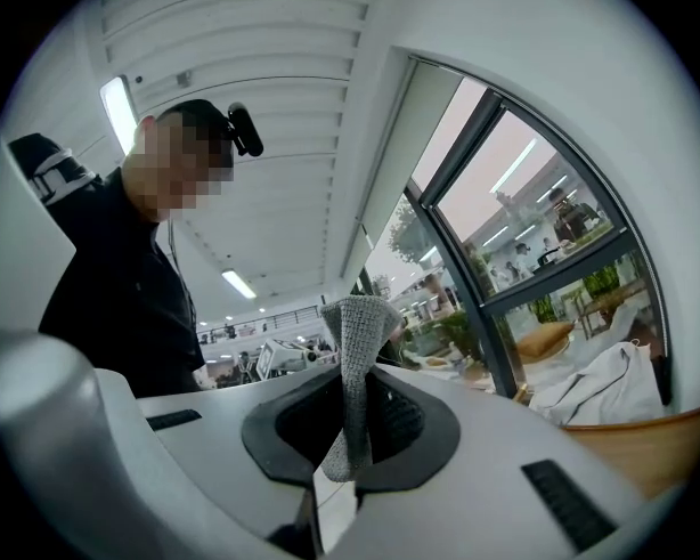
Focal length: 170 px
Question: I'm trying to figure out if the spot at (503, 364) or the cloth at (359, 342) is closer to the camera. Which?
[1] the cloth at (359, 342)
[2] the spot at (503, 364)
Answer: 1

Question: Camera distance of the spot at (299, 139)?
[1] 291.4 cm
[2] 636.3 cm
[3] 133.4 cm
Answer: 3

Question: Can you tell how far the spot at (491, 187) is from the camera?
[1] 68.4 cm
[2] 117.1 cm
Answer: 1

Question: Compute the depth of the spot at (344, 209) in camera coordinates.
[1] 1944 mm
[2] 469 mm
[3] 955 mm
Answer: 1

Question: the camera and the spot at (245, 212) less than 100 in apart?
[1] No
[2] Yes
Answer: 2

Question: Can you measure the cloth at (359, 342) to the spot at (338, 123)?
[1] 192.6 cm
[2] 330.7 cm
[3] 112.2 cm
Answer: 1

